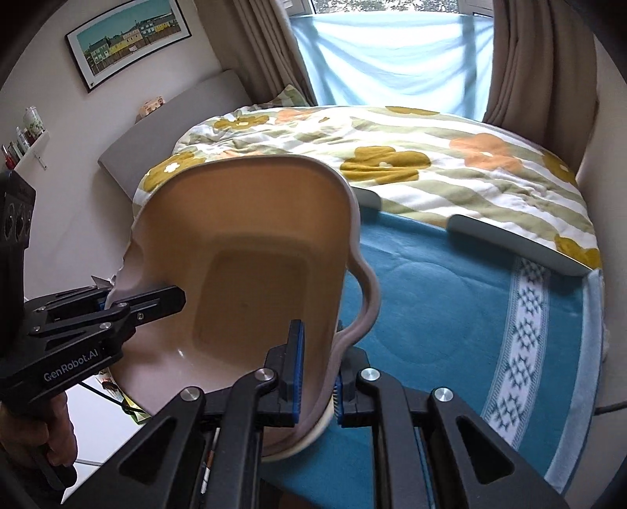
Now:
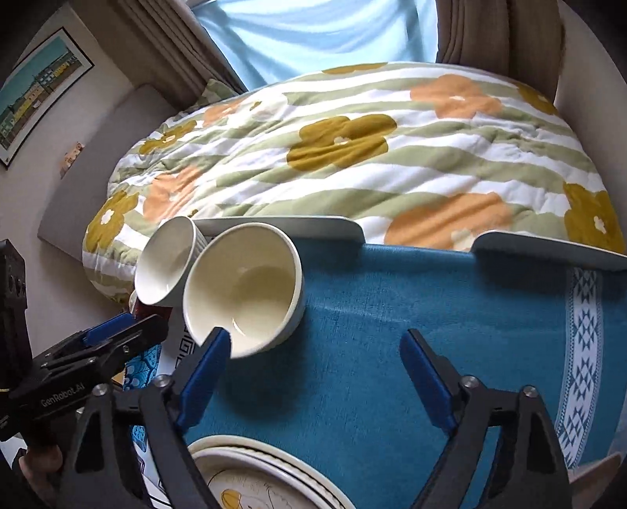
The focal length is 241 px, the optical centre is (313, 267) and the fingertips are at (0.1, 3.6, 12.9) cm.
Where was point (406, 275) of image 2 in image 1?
[402, 232]
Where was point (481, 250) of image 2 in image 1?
[455, 231]
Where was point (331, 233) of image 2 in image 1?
[361, 201]
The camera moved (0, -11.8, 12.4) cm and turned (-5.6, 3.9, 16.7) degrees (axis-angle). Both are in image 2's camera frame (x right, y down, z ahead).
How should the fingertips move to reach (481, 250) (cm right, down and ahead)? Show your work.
Same point in image 1: (455, 231)
Lens distortion: too large to triangulate
Depth ≈ 17.6 cm
Right of the camera ≈ 14.9 cm
Down from the camera ≈ -1.5 cm
From the fingertips = (right, down, depth) − fingertips = (14.9, -1.5, 17.6) − (0.1, 3.6, 12.9) = (14.8, -5.1, 4.7) cm
Between the fingers? no
